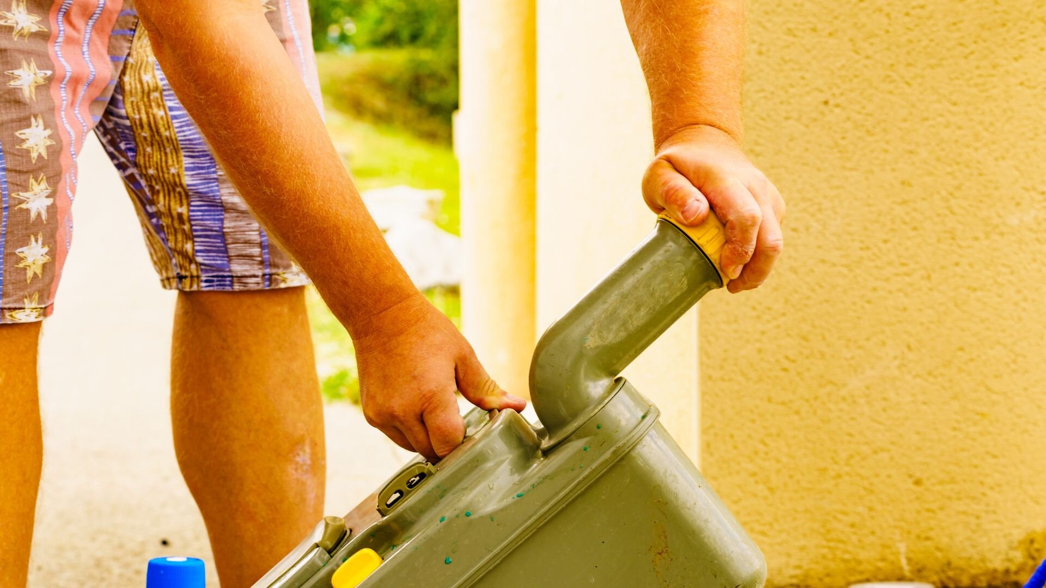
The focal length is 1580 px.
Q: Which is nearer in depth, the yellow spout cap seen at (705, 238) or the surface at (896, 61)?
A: The yellow spout cap seen at (705, 238) is nearer.
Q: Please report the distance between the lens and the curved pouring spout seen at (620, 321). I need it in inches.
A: Around 44 in.
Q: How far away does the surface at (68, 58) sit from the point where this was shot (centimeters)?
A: Approximately 123 cm.
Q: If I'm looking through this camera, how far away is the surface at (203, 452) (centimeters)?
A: Close to 144 cm.
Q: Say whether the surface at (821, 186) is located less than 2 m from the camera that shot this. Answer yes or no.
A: Yes
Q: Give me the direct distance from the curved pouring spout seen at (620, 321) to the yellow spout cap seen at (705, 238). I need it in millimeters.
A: Just about 83 mm.
